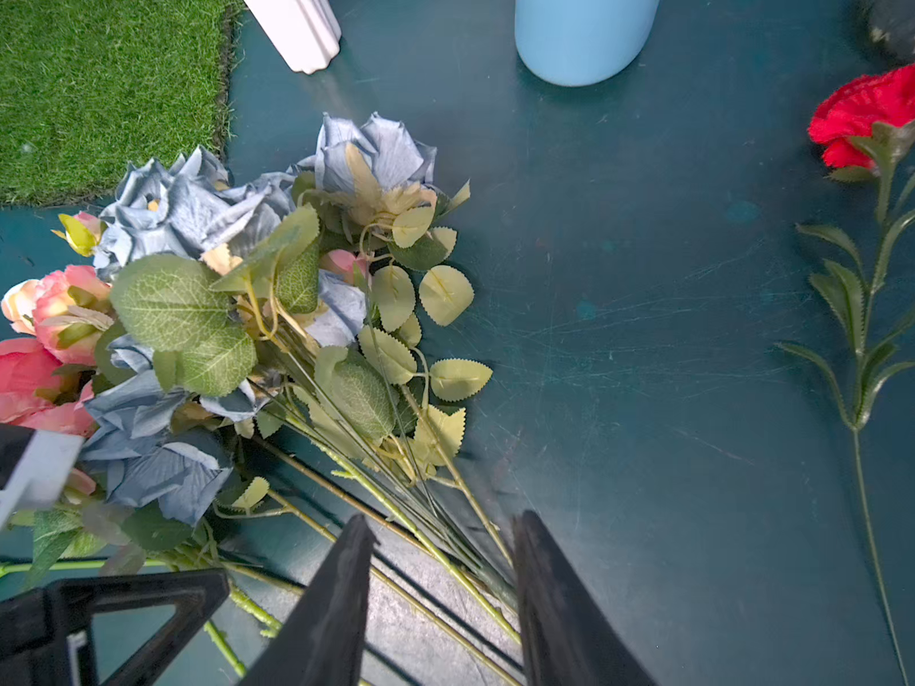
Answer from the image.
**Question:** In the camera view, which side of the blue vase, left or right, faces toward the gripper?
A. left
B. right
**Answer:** A. left

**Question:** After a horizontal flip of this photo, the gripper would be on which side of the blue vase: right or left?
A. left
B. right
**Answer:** B. right

